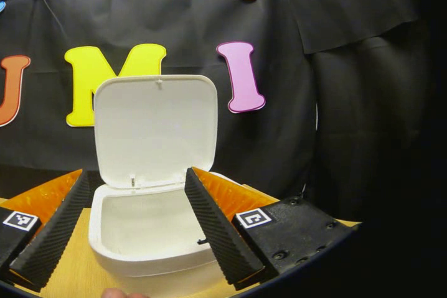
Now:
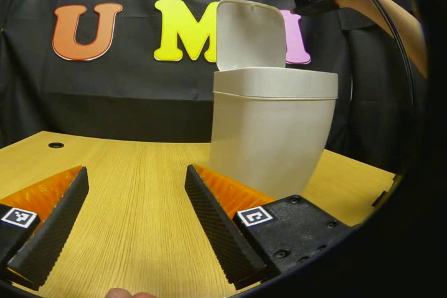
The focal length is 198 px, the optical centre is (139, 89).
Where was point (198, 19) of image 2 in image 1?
[117, 71]
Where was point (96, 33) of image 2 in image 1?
[4, 95]
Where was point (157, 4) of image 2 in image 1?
[67, 55]
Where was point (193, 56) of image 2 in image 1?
hidden
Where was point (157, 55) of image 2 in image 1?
[69, 120]
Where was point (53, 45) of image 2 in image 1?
out of view
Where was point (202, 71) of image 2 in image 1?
hidden
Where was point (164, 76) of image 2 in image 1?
[79, 144]
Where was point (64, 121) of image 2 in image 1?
out of view
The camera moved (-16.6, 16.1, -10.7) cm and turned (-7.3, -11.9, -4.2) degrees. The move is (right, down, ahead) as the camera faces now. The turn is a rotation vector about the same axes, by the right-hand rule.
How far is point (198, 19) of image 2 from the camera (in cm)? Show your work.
In image 1: (117, 71)
Lens distortion: too large to triangulate
Estimated depth ≈ 72.8 cm
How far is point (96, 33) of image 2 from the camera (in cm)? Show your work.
In image 1: (4, 95)
Lens distortion: too large to triangulate
Estimated depth ≈ 74.2 cm
